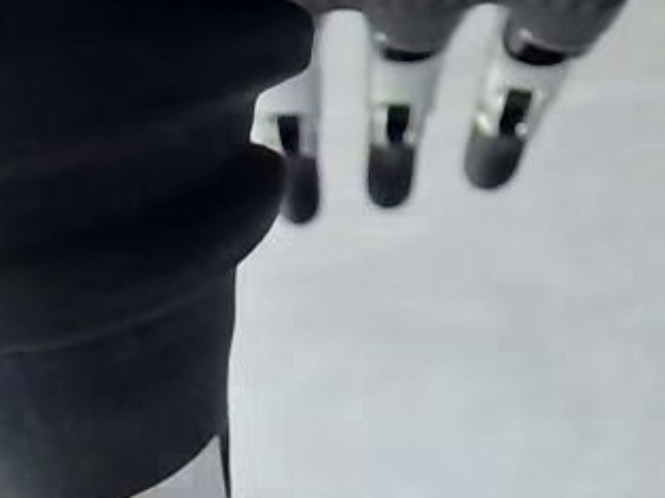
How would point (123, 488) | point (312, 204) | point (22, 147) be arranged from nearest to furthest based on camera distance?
point (22, 147)
point (123, 488)
point (312, 204)

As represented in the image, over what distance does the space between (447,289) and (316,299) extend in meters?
0.084

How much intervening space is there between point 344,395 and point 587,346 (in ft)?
0.411

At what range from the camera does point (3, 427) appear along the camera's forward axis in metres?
0.068

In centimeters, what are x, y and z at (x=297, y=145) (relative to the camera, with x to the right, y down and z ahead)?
(-0.9, -2.7, 16.8)

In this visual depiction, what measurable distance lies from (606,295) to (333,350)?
145 millimetres

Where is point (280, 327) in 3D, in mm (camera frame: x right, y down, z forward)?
(-31, 47, 382)

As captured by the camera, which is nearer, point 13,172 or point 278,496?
point 13,172

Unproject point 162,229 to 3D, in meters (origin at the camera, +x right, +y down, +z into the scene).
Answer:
(-0.017, -0.002, 0.063)

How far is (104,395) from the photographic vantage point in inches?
2.74

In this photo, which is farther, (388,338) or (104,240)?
(388,338)

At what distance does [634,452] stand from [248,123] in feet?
0.794

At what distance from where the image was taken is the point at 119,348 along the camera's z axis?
0.067 metres

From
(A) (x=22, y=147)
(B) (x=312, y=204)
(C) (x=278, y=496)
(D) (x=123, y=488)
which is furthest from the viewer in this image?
(C) (x=278, y=496)

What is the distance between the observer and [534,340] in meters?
0.294

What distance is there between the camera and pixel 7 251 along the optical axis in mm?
57

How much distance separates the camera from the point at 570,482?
0.844 ft

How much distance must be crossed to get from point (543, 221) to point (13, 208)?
0.298m

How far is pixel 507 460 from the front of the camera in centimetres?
27.5

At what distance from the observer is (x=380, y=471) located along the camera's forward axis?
304mm

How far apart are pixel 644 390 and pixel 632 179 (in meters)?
0.105

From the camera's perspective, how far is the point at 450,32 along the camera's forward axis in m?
0.112
